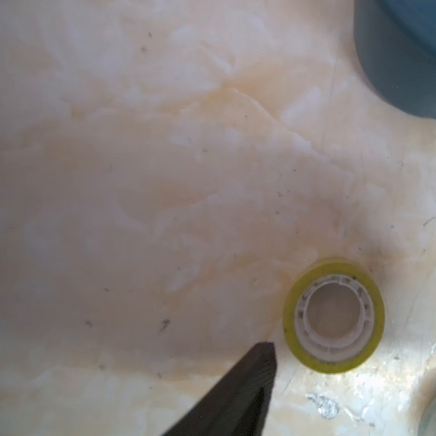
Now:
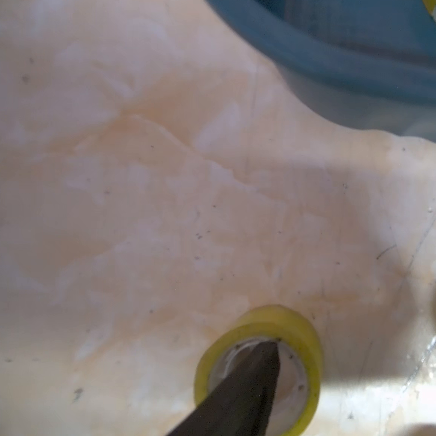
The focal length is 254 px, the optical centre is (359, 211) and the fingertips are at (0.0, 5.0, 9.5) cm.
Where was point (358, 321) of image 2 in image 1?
[407, 276]
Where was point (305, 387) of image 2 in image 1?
[371, 322]
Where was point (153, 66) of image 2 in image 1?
[251, 50]
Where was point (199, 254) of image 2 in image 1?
[279, 209]
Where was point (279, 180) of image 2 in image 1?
[348, 154]
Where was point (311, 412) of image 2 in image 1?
[376, 342]
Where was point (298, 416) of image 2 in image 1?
[363, 345]
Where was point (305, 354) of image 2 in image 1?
[374, 292]
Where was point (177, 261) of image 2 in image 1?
[260, 214]
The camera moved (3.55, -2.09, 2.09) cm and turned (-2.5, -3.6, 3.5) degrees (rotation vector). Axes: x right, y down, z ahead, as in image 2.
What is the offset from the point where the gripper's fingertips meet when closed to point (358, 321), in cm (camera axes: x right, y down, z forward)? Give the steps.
Match in image 1: (407, 276)
Lens distortion: small
With the camera's turn undone = (407, 276) rotated by (2.5, 3.6, -3.5) degrees = (427, 262)
Disparity in x = 427 - 358 = 69 px
Pixels from centre = 427 - 359 = 68 px
Depth = (focal length × move right - pixels from centre × move ahead) / disparity = (254 × 3.55 - 68 × 2.09) / 69 = (901.7 - 142.12) / 69 = 759.58 / 69 = 11.0 cm
Right of the camera ≈ 0.0 cm
Down from the camera ≈ 4.5 cm
Offset = (right, down, depth) - fingertips = (0.0, 4.5, 11.0) - (0.0, 5.0, 9.5) = (0.0, -0.5, 1.5) cm
Between the fingers? no
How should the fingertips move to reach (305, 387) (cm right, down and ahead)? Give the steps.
Match in image 1: (371, 322)
Lens distortion: small
With the camera's turn undone = (371, 322) rotated by (2.5, 3.6, -3.5) degrees = (393, 308)
Disparity in x = 393 - 305 = 88 px
Pixels from centre = 393 - 359 = 34 px
Depth = (focal length × move right - pixels from centre × move ahead) / disparity = (254 × 3.55 - 34 × 2.09) / 88 = (901.7 - 71.06) / 88 = 830.64 / 88 = 9.4 cm
Right of the camera ≈ -2.0 cm
Down from the camera ≈ 6.2 cm
Offset = (right, down, depth) - fingertips = (-2.0, 6.2, 9.4) - (0.0, 5.0, 9.5) = (-2.0, 1.2, -0.1) cm
Between the fingers? maybe
